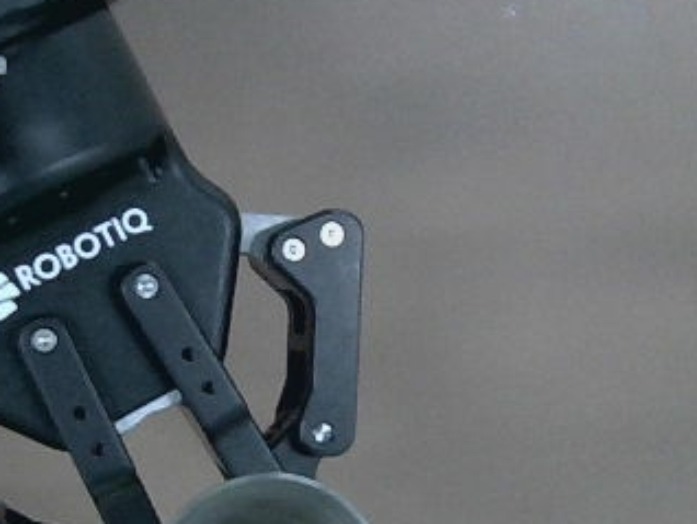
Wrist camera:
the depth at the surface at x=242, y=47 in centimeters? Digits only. 50.9
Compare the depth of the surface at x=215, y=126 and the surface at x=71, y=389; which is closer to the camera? surface at x=71, y=389
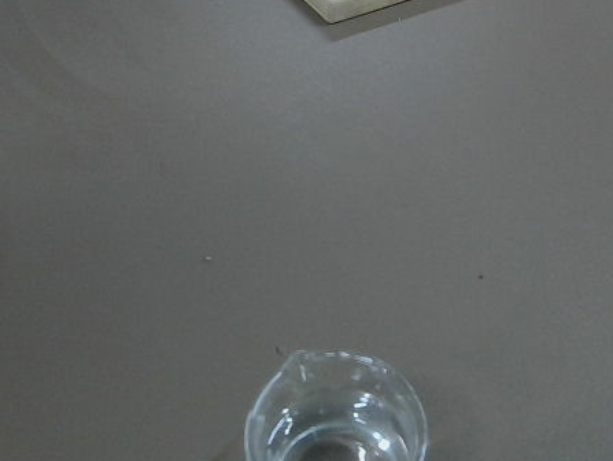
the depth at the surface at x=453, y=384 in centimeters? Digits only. 24.9
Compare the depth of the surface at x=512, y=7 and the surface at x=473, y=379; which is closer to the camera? surface at x=473, y=379
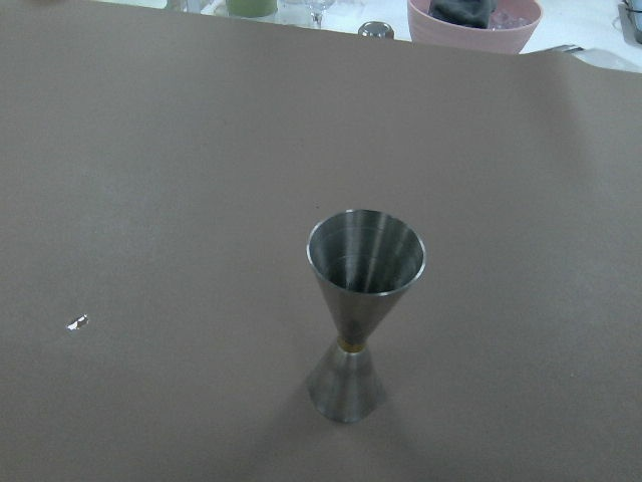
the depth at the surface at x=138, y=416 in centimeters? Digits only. 25.5
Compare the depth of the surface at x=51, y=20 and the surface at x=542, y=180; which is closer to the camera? surface at x=542, y=180
